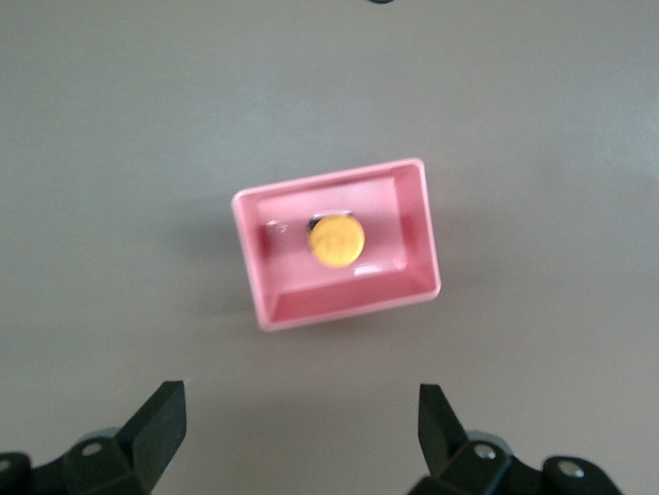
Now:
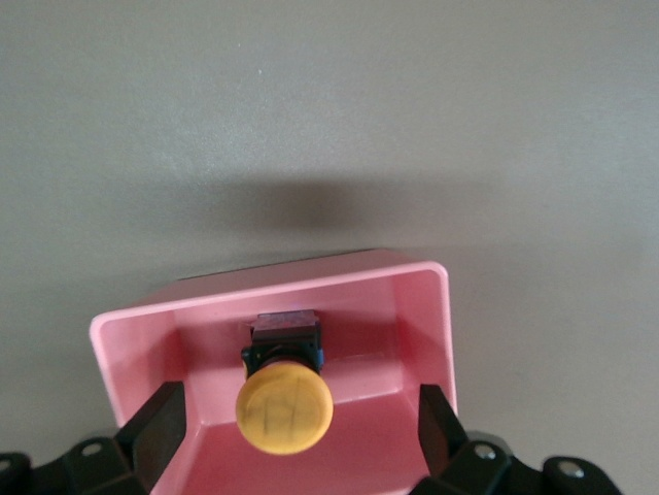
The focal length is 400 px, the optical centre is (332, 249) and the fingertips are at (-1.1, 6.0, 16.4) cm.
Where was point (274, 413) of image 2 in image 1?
[332, 239]
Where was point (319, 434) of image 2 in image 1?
[357, 253]
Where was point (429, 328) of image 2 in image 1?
[416, 210]
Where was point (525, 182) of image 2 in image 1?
[477, 126]
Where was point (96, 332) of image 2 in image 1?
[236, 203]
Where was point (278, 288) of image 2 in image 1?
[327, 175]
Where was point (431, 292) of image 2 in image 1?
[416, 181]
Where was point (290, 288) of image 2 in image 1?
[334, 175]
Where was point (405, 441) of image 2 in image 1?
[407, 283]
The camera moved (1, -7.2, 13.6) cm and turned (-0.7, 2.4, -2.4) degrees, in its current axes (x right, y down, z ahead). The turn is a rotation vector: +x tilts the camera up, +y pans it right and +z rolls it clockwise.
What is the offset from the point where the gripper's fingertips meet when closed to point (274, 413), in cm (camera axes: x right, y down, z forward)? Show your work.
Match in image 1: (332, 239)
Lens distortion: small
Corrected for the turn = (332, 239) rotated by (0.7, -2.4, 2.4) degrees = (316, 234)
Disparity in y = 234 − 413 = -179 px
Pixels from centre = 234 − 249 = -15 px
Depth = (focal length × move down − pixels from centre × move ahead) ÷ disparity = (400 × (-7.2) − (-15) × 13.6) ÷ (-179) = (-2880 − (-204)) ÷ (-179) = -2676 ÷ (-179) = 14.9 cm
Right of the camera = (x − centre x) × depth ÷ focal length = (274 − 332) × 14.9 ÷ 400 = -2.2 cm
Down from the camera = (y − centre y) × depth ÷ focal length = (413 − 249) × 14.9 ÷ 400 = 6.1 cm
From the fingertips = (right, down, depth) − fingertips = (-2.2, 6.1, 14.9) − (-1.1, 6.0, 16.4) = (-1.1, 0.1, -1.5) cm
If I closed now, would that point be between the fingertips? yes
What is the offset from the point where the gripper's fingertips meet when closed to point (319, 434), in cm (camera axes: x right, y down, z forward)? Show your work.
Match in image 1: (357, 253)
Lens distortion: small
Corrected for the turn = (357, 253) rotated by (0.7, -2.4, 2.4) degrees = (340, 249)
Disparity in y = 249 − 434 = -185 px
Pixels from centre = 249 − 249 = 0 px
Depth = (focal length × move down − pixels from centre × move ahead) ÷ disparity = (400 × (-7.2) − 0 × 13.6) ÷ (-185) = (-2880 − 0) ÷ (-185) = -2880 ÷ (-185) = 15.6 cm
Right of the camera = (x − centre x) × depth ÷ focal length = (319 − 332) × 15.6 ÷ 400 = -0.5 cm
Down from the camera = (y − centre y) × depth ÷ focal length = (434 − 249) × 15.6 ÷ 400 = 7.2 cm
From the fingertips = (right, down, depth) − fingertips = (-0.5, 7.2, 15.6) − (-1.1, 6.0, 16.4) = (0.6, 1.2, -0.8) cm
If I closed now, would that point be between the fingertips? maybe
